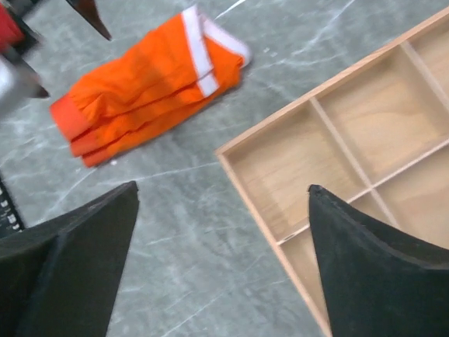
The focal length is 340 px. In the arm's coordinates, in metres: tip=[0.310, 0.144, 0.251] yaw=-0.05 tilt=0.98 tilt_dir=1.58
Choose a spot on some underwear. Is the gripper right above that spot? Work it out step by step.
Underwear: at (137, 96)
Going straight down, the gripper lands at: (246, 188)
Gap right in the picture ≈ -0.126 m
Gap up in the picture ≈ 0.104 m
Picture right, in the arm's axes = (cos(yaw), sin(yaw)) = (cos(-0.05), sin(-0.05)) = (0.999, -0.050)
Picture up, in the arm's axes = (-sin(yaw), cos(yaw)) = (0.050, 0.999)
Move = gap right × picture right + gap up × picture up = -0.126 × (0.999, -0.050) + 0.104 × (0.050, 0.999) = (-0.121, 0.110) m
Goal = tip + move = (0.310, 0.144) + (-0.121, 0.110) = (0.189, 0.254) m
Length of the move = √((-0.121)² + 0.110²) = 0.164 m
Lined up (within 0.02 m)? 0.164 ≥ 0.02, so no
